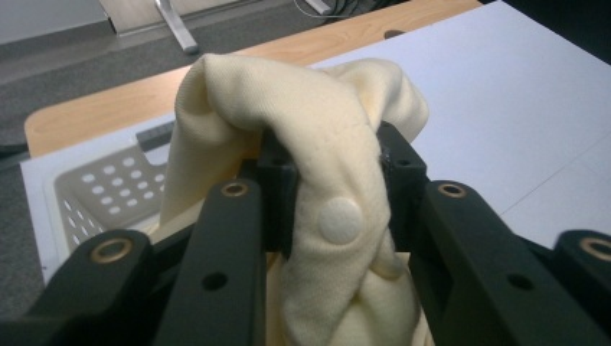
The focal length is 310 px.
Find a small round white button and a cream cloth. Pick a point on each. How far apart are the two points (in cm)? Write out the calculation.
Small round white button: pixel (340, 216), depth ≈ 7.7 cm
Cream cloth: pixel (342, 302), depth ≈ 7.8 cm
Difference across the image ≈ 2.2 cm
Depth difference = 7.8 − 7.7 = 0.1 cm
Distance = √(difference across the image² + depth difference²) = √(2.2² + 0.1²) = 2.2 cm
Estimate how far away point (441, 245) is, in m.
0.070
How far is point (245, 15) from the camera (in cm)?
170.3
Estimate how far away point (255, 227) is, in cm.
6.7
